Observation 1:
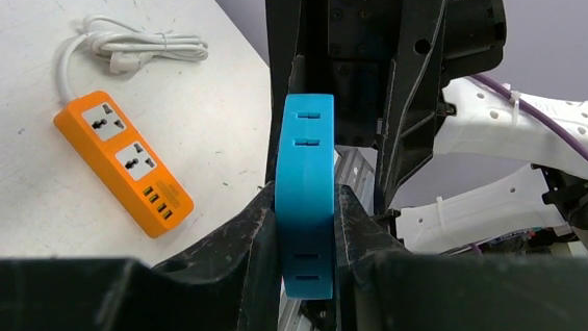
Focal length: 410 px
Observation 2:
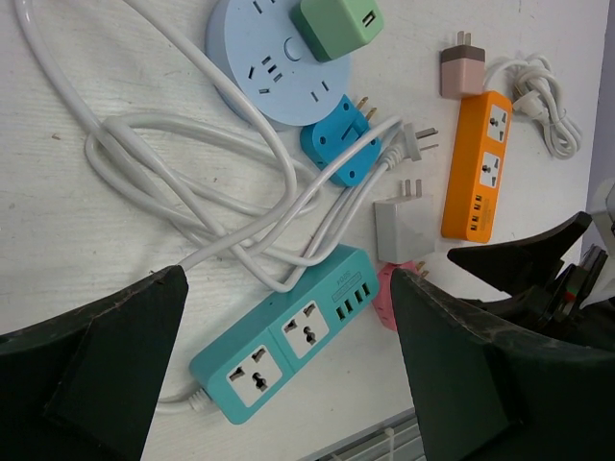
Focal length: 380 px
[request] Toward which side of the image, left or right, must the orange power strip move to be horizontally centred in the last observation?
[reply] left
